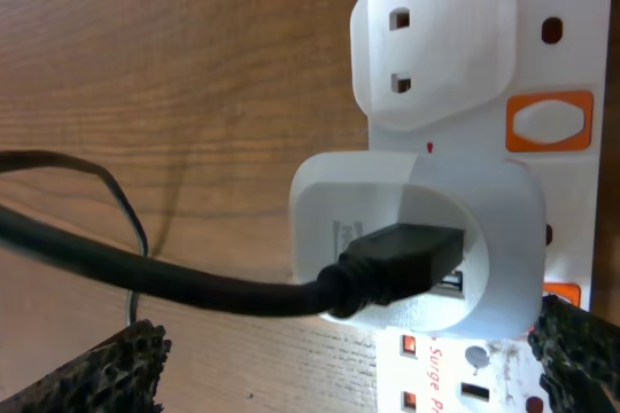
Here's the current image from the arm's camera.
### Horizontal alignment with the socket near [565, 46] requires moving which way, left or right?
Going by the photo, right.

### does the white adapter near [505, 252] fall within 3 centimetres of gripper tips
No

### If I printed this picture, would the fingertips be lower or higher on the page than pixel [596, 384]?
The fingertips are higher in the picture.

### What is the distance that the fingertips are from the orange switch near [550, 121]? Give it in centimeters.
Around 8.2 centimetres, I'd say.

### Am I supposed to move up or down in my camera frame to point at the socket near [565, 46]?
Should be up.

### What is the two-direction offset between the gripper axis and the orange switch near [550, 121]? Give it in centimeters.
Move the gripper 5.9 centimetres to the right and 5.0 centimetres up.

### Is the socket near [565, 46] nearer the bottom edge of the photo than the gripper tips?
No.

